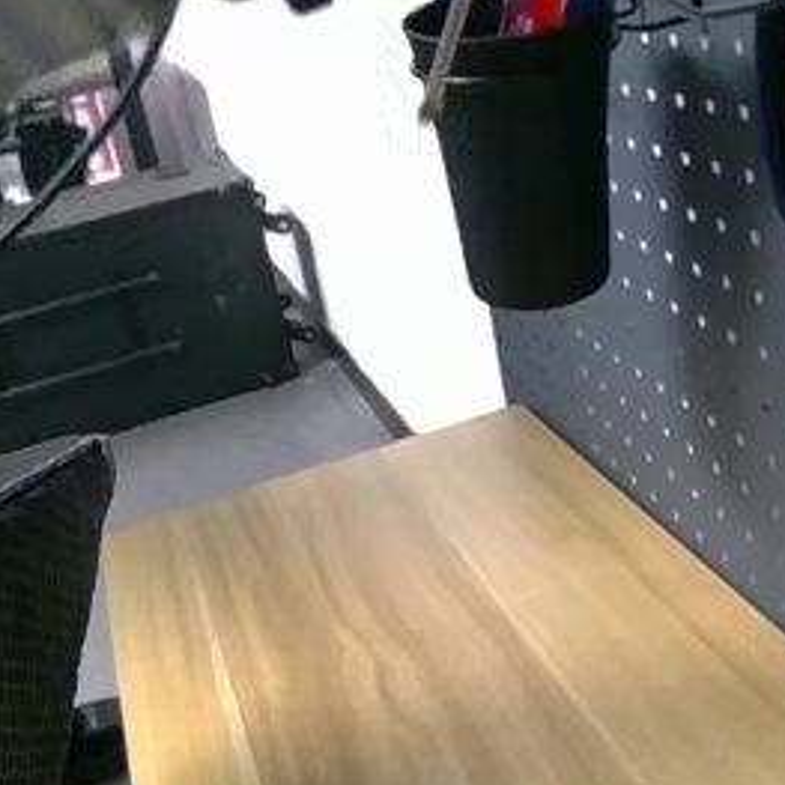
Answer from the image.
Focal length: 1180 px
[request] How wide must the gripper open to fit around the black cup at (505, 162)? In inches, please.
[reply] ~2.4 inches
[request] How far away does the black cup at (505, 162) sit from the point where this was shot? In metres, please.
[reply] ~0.432 metres
